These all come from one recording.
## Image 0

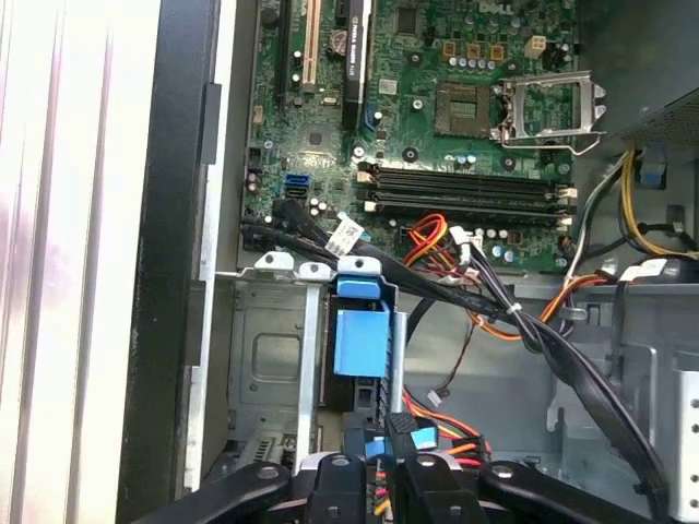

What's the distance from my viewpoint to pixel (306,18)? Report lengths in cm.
32.1 cm.

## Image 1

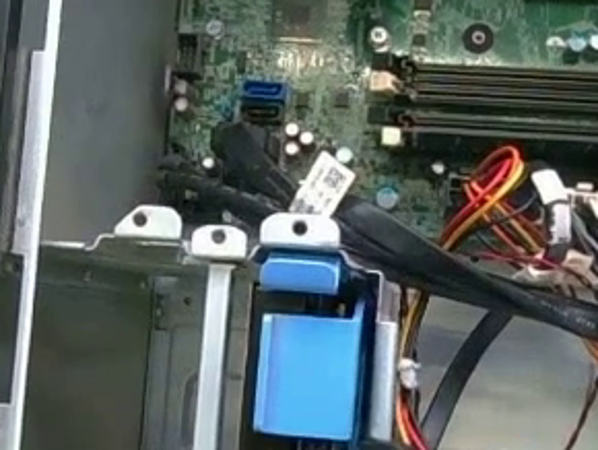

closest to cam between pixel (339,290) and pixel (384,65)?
Pixel (339,290).

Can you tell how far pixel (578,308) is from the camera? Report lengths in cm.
25.9 cm.

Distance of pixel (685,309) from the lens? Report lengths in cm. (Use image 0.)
21.6 cm.

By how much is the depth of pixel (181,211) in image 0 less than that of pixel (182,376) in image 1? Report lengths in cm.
18.0 cm.

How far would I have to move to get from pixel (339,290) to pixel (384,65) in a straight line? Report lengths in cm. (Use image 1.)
14.7 cm.

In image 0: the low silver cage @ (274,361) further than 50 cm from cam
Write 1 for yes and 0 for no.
0

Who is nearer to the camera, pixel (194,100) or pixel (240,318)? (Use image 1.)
Pixel (240,318).

